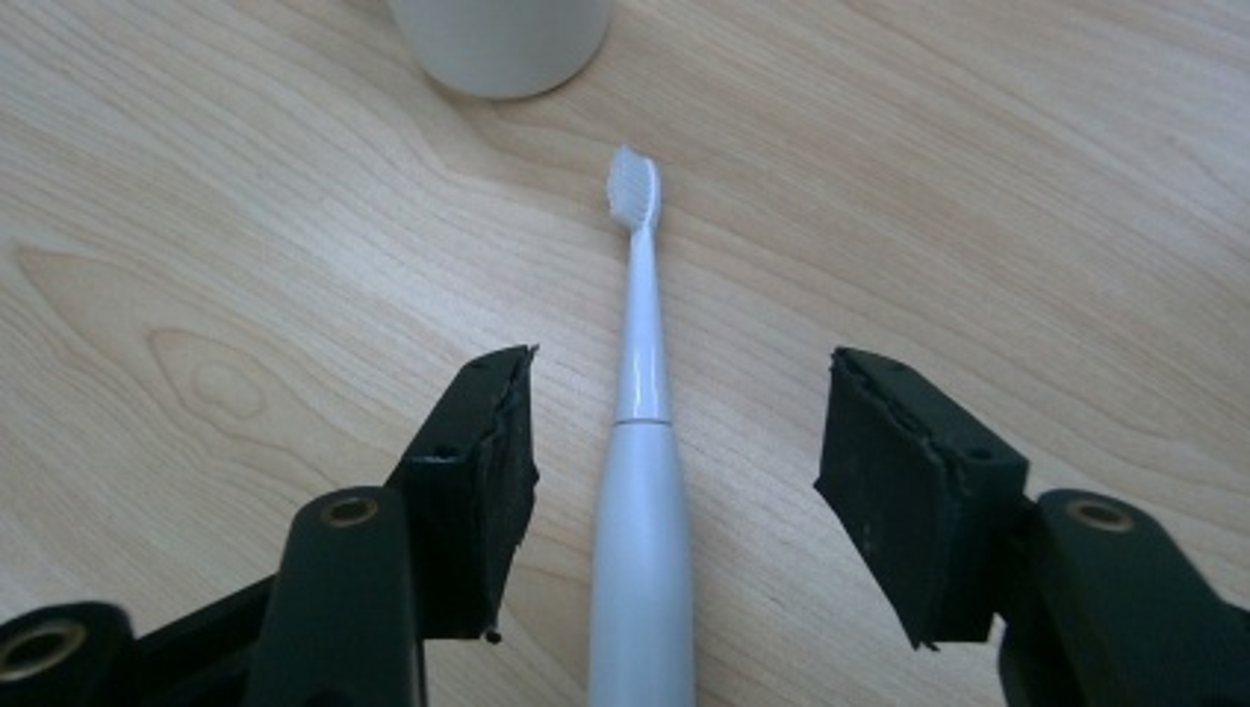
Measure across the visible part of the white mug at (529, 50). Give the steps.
True size ~ 6.1 cm
Edges: (411, 50), (599, 50)
Size in the image = 599 - 411 = 188 px
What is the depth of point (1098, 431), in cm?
17.7
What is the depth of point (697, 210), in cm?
20.0
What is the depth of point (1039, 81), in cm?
21.2
